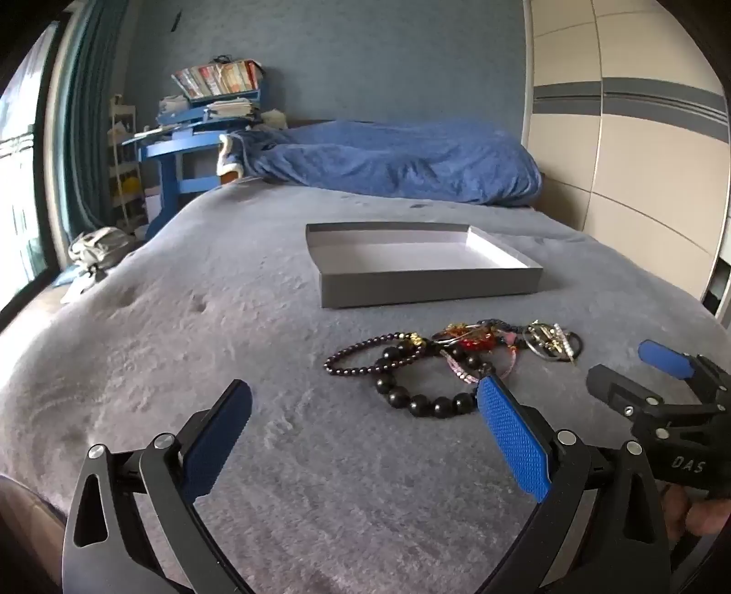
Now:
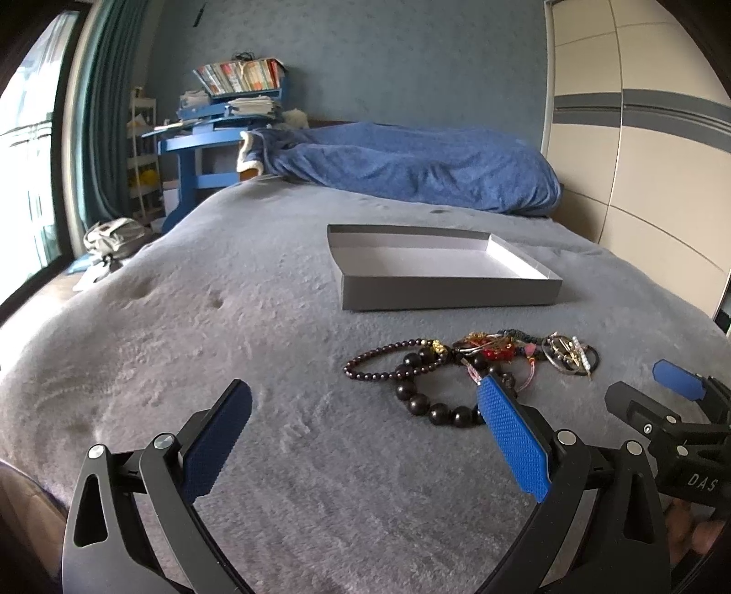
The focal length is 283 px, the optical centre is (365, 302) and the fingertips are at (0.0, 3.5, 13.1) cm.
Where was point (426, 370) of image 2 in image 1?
[404, 363]
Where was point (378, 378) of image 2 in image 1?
[357, 373]
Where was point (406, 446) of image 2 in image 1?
[387, 438]
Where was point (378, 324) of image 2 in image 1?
[358, 320]
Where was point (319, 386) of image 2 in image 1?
[300, 384]
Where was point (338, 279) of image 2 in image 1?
[316, 278]
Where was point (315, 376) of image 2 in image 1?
[296, 374]
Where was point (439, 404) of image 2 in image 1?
[419, 396]
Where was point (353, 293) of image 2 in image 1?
[331, 290]
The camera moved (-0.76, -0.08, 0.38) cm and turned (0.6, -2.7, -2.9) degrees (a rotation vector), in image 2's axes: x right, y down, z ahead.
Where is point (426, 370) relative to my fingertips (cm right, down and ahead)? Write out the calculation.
In image 1: (404, 363)
Lens distortion: too large to triangulate
Estimated depth ≈ 18.8 cm
Right of the camera ≈ 4.2 cm
Down from the camera ≈ 4.7 cm
From the fingertips = (right, down, depth) - fingertips = (4.2, 4.7, 18.8) - (0.0, 3.5, 13.1) = (4.2, 1.2, 5.7) cm
Between the fingers? no
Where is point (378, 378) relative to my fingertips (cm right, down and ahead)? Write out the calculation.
In image 1: (357, 373)
Lens distortion: too large to triangulate
Estimated depth ≈ 18.9 cm
Right of the camera = (x - centre x) * depth / focal length = (378 - 365) * 18.9 / 283 = 0.9 cm
Down from the camera = (y - centre y) * depth / focal length = (378 - 302) * 18.9 / 283 = 5.1 cm
From the fingertips = (right, down, depth) - fingertips = (0.9, 5.1, 18.9) - (0.0, 3.5, 13.1) = (0.9, 1.6, 5.8) cm
Between the fingers? no
